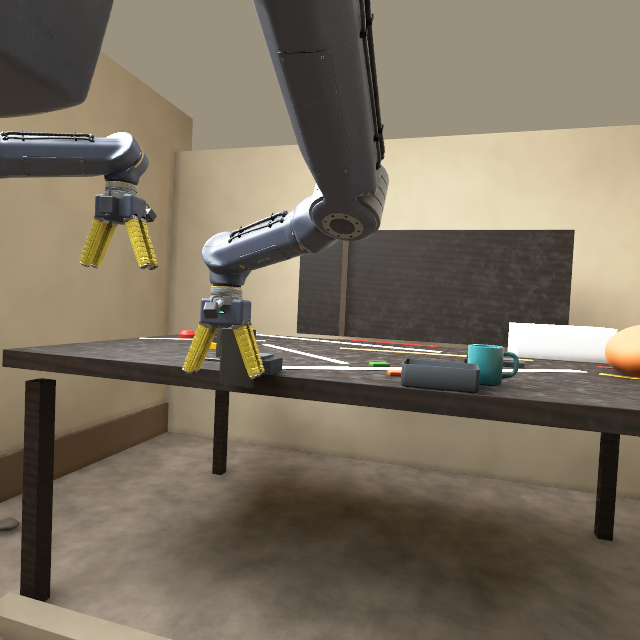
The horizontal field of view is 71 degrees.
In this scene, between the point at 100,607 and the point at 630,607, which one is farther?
the point at 630,607

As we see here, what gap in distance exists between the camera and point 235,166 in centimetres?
288.9

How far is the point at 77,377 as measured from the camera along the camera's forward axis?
7.635 ft

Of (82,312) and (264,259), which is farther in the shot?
(82,312)

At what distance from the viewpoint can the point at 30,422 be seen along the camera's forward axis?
128.6 cm

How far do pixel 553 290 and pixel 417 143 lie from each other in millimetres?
1139

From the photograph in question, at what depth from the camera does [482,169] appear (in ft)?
8.105

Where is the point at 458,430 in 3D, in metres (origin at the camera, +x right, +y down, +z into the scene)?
(0.783, 0.624, 2.532)

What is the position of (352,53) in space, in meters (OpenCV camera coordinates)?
(0.031, -0.251, 0.423)

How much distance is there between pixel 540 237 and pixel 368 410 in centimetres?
132.2

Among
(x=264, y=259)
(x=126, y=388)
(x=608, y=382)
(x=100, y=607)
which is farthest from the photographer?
(x=126, y=388)

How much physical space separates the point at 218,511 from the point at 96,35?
194.6 cm

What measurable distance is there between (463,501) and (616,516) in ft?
2.265

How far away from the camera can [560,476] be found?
239.0 cm

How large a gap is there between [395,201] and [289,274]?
2.536 feet

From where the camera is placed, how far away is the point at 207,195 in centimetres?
294.9

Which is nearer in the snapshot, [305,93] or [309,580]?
[305,93]

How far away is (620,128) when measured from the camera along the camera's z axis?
2.282 metres

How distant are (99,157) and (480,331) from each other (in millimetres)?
1767

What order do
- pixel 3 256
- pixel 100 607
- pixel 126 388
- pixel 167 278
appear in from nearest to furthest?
1. pixel 100 607
2. pixel 3 256
3. pixel 126 388
4. pixel 167 278

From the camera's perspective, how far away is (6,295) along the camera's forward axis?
193.2cm

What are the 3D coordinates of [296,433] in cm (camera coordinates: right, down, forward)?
(-14.7, 71.1, 280.6)

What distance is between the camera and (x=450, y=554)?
1692 mm
